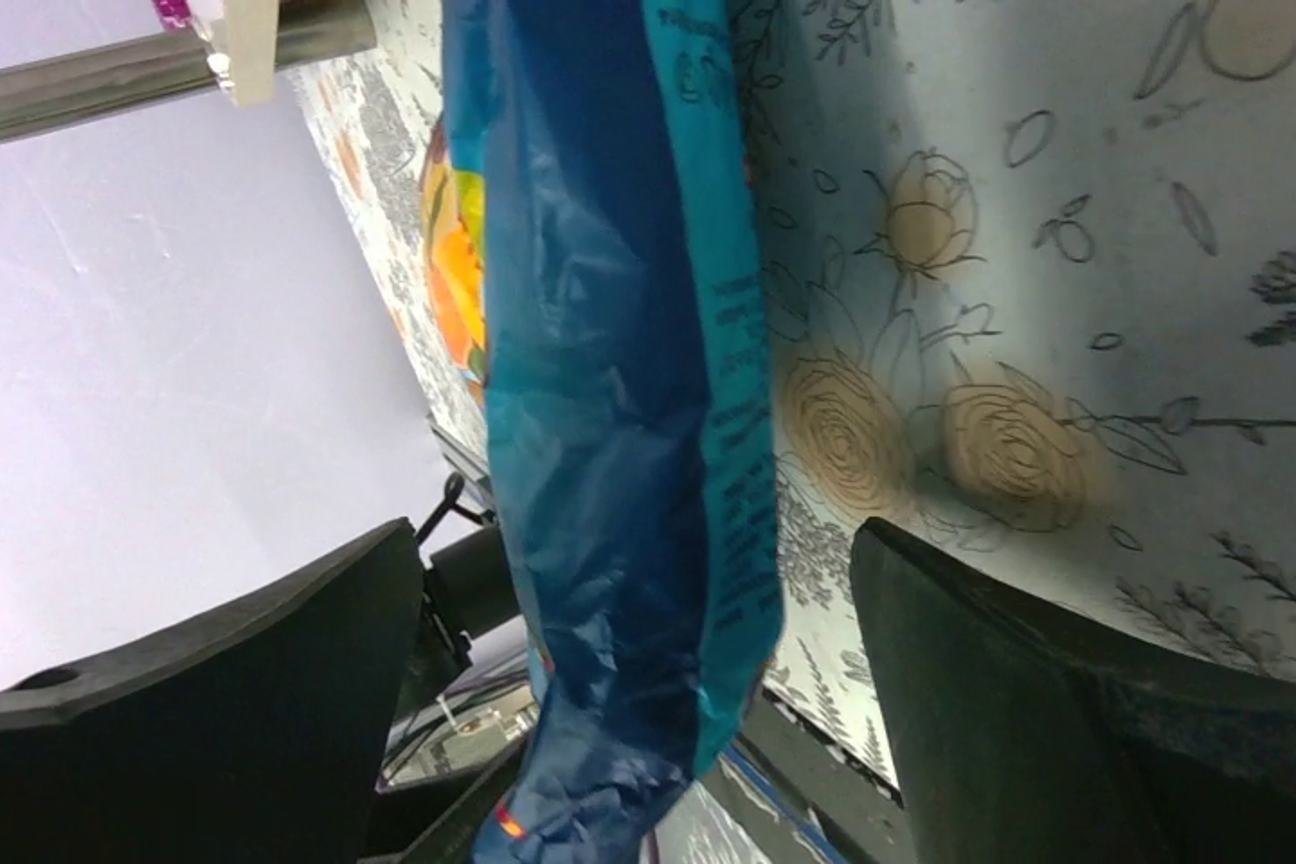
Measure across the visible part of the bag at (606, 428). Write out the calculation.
Physical size ≈ 4.2 cm
Opposite edges: (487, 433), (770, 422)
Size in the image = √((770 − 487)² + (433 − 422)²) = 283 px
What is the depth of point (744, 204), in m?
0.113
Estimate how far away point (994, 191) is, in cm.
10.3
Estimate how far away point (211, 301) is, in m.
0.679
